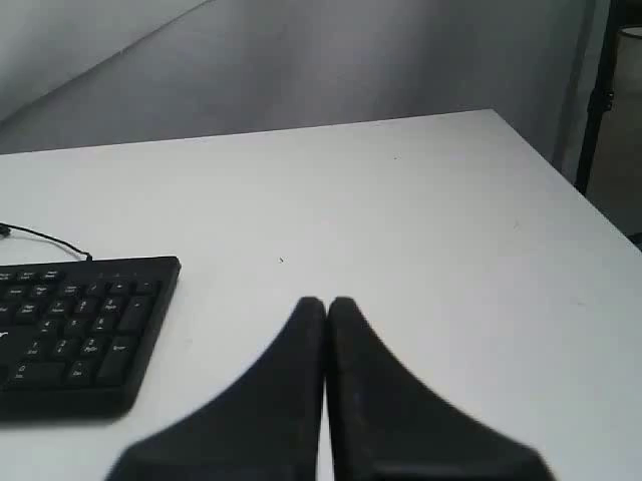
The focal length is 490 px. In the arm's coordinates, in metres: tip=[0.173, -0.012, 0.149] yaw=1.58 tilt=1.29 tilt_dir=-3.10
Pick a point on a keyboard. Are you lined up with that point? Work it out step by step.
Keyboard: at (81, 321)
Where the gripper would land if lowered straight down: below the image
Gap right in the image ≈ -0.180 m
Gap up in the image ≈ 0.164 m
Image right, in the arm's axes = (cos(yaw), sin(yaw)) = (cos(1.58), sin(1.58)) = (-0.009, 1.000)
Image up, in the arm's axes = (-sin(yaw), cos(yaw)) = (-1.000, -0.009)
Move = gap right · image right + gap up · image up = -0.180 · (-0.009, 1.000) + 0.164 · (-1.000, -0.009) = (-0.162, -0.181) m
Goal = tip + move = (0.173, -0.012) + (-0.162, -0.181) = (0.011, -0.193) m
Distance to move = √((-0.162)² + (-0.181)²) = 0.243 m
Lined up (within 0.02 m)? 0.243 ≥ 0.02, so no
